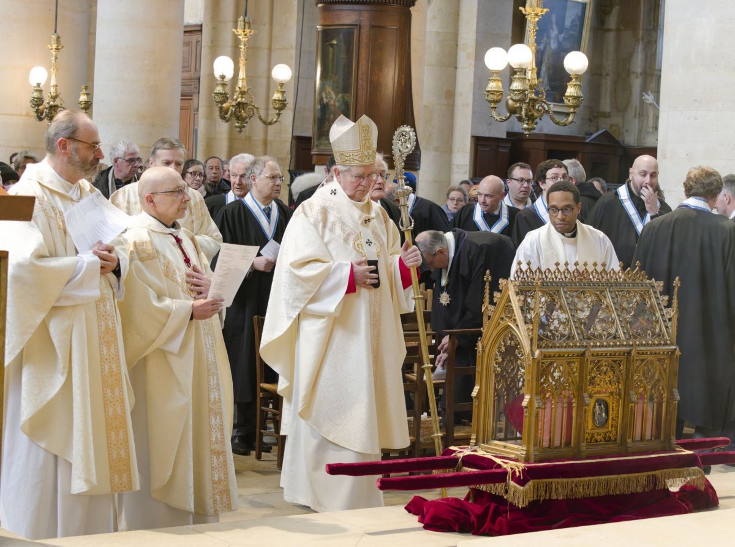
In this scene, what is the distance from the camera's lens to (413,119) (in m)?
9.41

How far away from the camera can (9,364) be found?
14.3 ft

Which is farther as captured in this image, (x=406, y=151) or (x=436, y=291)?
(x=436, y=291)

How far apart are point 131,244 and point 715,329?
402 centimetres

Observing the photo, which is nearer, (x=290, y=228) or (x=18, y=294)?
(x=18, y=294)

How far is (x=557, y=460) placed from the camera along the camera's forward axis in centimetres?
405

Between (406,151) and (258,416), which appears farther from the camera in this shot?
(258,416)

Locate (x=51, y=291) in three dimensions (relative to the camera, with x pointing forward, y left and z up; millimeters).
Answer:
(4297, 1285, -72)

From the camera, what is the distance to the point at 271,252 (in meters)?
7.23

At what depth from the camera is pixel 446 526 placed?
3.92m

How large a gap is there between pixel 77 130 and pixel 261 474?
2948 mm

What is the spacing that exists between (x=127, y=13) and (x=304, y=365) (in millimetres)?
6012

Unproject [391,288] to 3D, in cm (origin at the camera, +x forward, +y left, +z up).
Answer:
(588, -13, -8)

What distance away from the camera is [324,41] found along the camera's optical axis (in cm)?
891

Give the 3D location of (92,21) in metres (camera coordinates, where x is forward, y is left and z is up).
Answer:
(19.22, 4.99, 4.57)

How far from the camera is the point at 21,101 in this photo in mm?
14555

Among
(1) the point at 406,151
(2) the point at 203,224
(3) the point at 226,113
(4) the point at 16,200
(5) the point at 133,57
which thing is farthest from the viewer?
(3) the point at 226,113

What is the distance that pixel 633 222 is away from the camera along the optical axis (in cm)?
788

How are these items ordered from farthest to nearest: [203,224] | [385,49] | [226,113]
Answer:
[226,113] → [385,49] → [203,224]

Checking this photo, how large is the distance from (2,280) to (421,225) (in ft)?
22.0

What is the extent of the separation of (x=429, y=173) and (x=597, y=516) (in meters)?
13.4

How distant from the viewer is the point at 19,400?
439 cm

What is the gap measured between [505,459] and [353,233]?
203 centimetres
